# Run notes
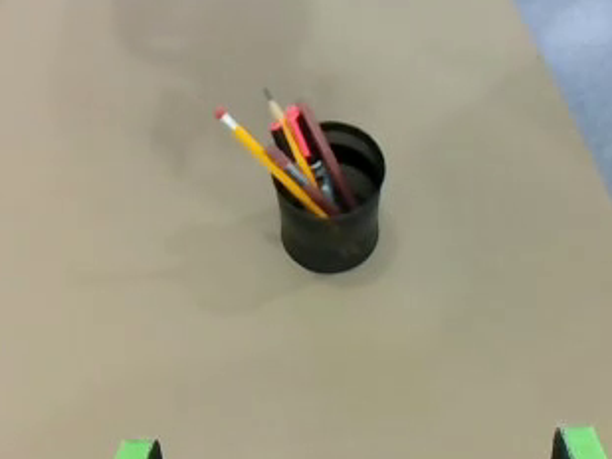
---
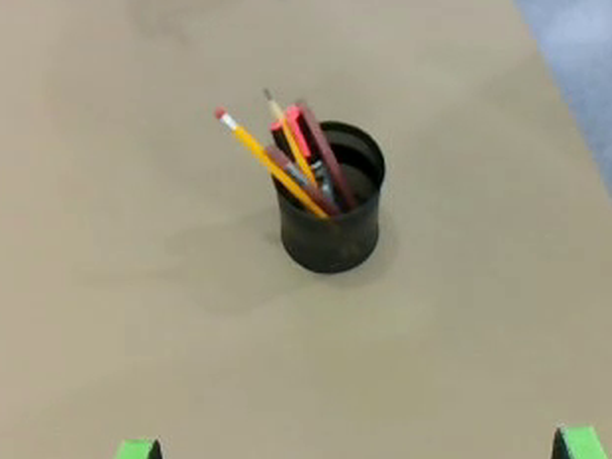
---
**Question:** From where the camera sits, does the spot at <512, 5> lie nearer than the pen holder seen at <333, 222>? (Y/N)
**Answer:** N

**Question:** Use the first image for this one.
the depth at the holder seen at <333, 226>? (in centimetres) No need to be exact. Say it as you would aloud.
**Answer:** fifty-one centimetres

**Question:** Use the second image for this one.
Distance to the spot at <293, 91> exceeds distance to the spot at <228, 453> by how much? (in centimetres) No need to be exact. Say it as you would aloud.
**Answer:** fifteen centimetres

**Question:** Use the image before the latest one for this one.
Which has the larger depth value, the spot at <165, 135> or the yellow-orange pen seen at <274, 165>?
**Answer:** the spot at <165, 135>

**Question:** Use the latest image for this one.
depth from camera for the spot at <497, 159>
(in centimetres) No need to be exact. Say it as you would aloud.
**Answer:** sixty-three centimetres

